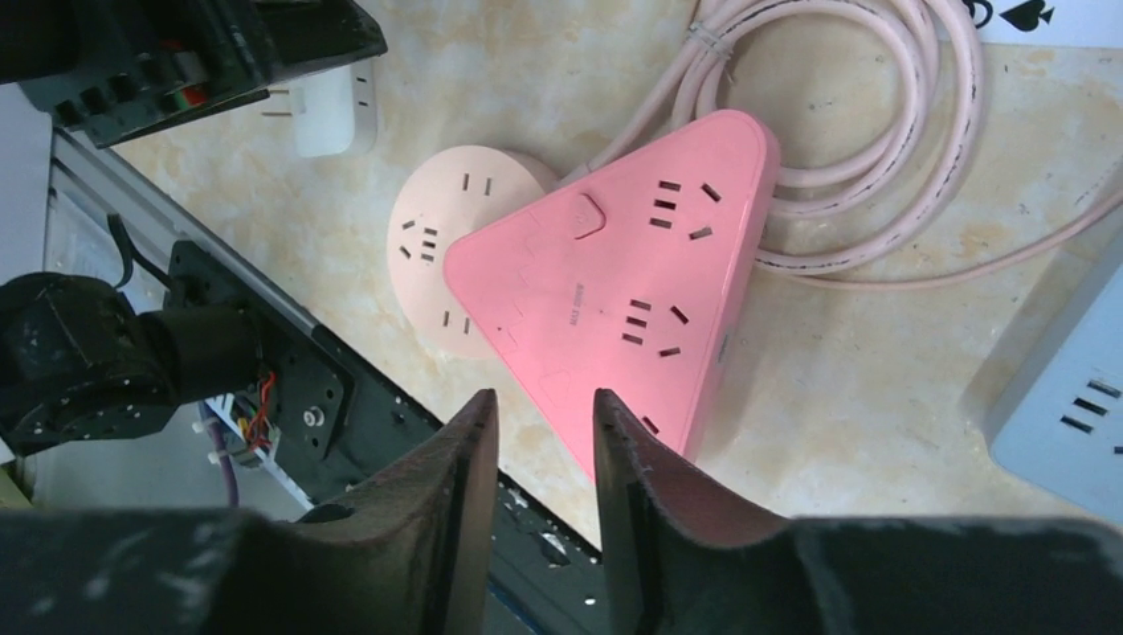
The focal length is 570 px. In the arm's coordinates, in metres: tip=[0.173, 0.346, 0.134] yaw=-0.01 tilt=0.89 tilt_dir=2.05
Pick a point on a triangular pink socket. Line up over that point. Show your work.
Triangular pink socket: at (623, 291)
Spot straight below the gripper: (638, 361)
Error right in the image ≈ -0.005 m
Error up in the image ≈ 0.024 m
Image right, in the arm's axes = (cos(yaw), sin(yaw)) = (cos(-0.01), sin(-0.01)) = (1.000, -0.010)
Image up, in the arm's axes = (-sin(yaw), cos(yaw)) = (0.010, 1.000)
Move = error right · image right + error up · image up = -0.005 · (1.000, -0.010) + 0.024 · (0.010, 1.000) = (-0.005, 0.024) m
Target = tip + move = (0.173, 0.346) + (-0.005, 0.024) = (0.168, 0.370) m
Length of the move = √((-0.005)² + 0.024²) = 0.025 m
Lined up to begin with (within 0.02 m)? 0.025 ≥ 0.02, so no
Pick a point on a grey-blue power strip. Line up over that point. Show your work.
Grey-blue power strip: at (1073, 382)
Spot straight below the gripper: (638, 361)
Error right in the image ≈ 0.126 m
Error up in the image ≈ 0.000 m
Image right, in the arm's axes = (cos(yaw), sin(yaw)) = (cos(-0.01), sin(-0.01)) = (1.000, -0.010)
Image up, in the arm's axes = (-sin(yaw), cos(yaw)) = (0.010, 1.000)
Move = error right · image right + error up · image up = 0.126 · (1.000, -0.010) + 0.000 · (0.010, 1.000) = (0.126, -0.001) m
Target = tip + move = (0.173, 0.346) + (0.126, -0.001) = (0.299, 0.345) m
Length of the move = √(0.126² + (-0.001)²) = 0.126 m
Lined up to begin with (within 0.02 m)? 0.126 ≥ 0.02, so no
